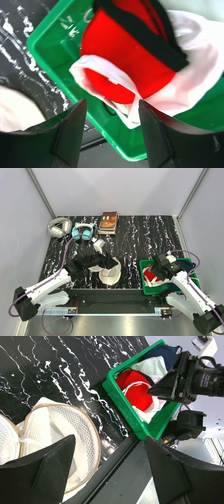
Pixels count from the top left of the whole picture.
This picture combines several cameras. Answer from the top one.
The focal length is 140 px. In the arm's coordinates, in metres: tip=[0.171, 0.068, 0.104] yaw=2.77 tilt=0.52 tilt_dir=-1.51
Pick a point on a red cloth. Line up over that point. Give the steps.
Red cloth: pixel (129, 59)
Where the gripper would land: (119, 88)
Error right in the picture ≈ 0.015 m
Error up in the picture ≈ 0.042 m
Picture right, in the arm's axes = (cos(yaw), sin(yaw)) = (cos(2.77), sin(2.77)) = (-0.932, 0.363)
Picture up, in the arm's axes = (-sin(yaw), cos(yaw)) = (-0.363, -0.932)
Move = error right × picture right + error up × picture up = 0.015 × (-0.932, 0.363) + 0.042 × (-0.363, -0.932) = (-0.029, -0.034) m
Target = tip + move = (0.171, 0.068) + (-0.029, -0.034) = (0.142, 0.034) m
Distance to move = √((-0.029)² + (-0.034)²) = 0.045 m
Lined up to begin with (within 0.02 m)? 0.045 ≥ 0.02, so no
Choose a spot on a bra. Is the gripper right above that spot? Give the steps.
Bra: pixel (196, 74)
Where the gripper would land: (119, 88)
Error right in the picture ≈ 0.086 m
Error up in the picture ≈ 0.029 m
Picture right, in the arm's axes = (cos(yaw), sin(yaw)) = (cos(2.77), sin(2.77)) = (-0.932, 0.363)
Picture up, in the arm's axes = (-sin(yaw), cos(yaw)) = (-0.363, -0.932)
Move = error right × picture right + error up × picture up = 0.086 × (-0.932, 0.363) + 0.029 × (-0.363, -0.932) = (-0.091, 0.004) m
Target = tip + move = (0.171, 0.068) + (-0.091, 0.004) = (0.080, 0.072) m
Distance to move = √((-0.091)² + 0.004²) = 0.091 m
Lined up (within 0.02 m)? 0.091 ≥ 0.02, so no
